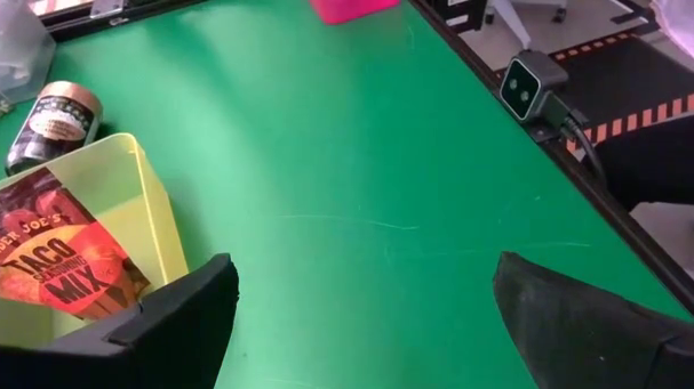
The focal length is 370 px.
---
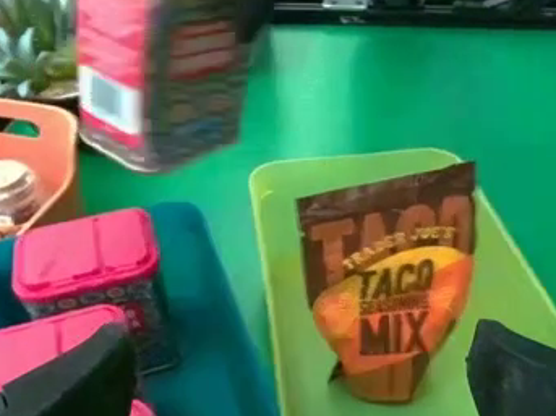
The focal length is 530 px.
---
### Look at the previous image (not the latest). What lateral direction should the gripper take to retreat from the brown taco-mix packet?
Right

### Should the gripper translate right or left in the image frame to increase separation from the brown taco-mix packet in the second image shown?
Left

